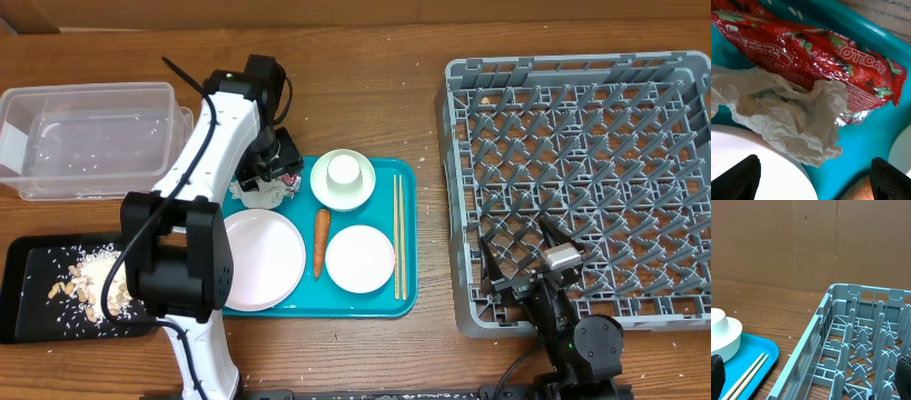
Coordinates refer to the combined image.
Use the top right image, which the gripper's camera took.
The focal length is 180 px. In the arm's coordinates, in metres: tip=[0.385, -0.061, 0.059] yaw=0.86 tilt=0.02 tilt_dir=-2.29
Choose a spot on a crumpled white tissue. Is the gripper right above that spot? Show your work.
Crumpled white tissue: pixel (777, 108)
Spot straight below the gripper: (815, 146)
Gap right in the picture ~ -0.022 m
Gap up in the picture ~ 0.022 m
Picture right, in the arm's axes = (cos(yaw), sin(yaw)) = (cos(0.86), sin(0.86)) = (0.652, 0.758)
Picture up, in the arm's axes = (-sin(yaw), cos(yaw)) = (-0.758, 0.652)
Move = gap right * picture right + gap up * picture up = -0.022 * (0.652, 0.758) + 0.022 * (-0.758, 0.652) = (-0.031, -0.002) m
Goal = tip + move = (0.385, -0.061) + (-0.031, -0.002) = (0.354, -0.063) m
Length of the move = sqrt((-0.031)**2 + (-0.002)**2) = 0.031 m
Lined up (within 0.02 m)? 0.031 >= 0.02, so no
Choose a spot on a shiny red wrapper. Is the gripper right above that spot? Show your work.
Shiny red wrapper: pixel (805, 50)
Spot straight below the gripper: (815, 146)
Gap right in the picture ~ -0.007 m
Gap up in the picture ~ 0.052 m
Picture right, in the arm's axes = (cos(yaw), sin(yaw)) = (cos(0.86), sin(0.86)) = (0.652, 0.758)
Picture up, in the arm's axes = (-sin(yaw), cos(yaw)) = (-0.758, 0.652)
Move = gap right * picture right + gap up * picture up = -0.007 * (0.652, 0.758) + 0.052 * (-0.758, 0.652) = (-0.044, 0.029) m
Goal = tip + move = (0.385, -0.061) + (-0.044, 0.029) = (0.341, -0.032) m
Length of the move = sqrt((-0.044)**2 + 0.029**2) = 0.053 m
Lined up (within 0.02 m)? 0.053 >= 0.02, so no
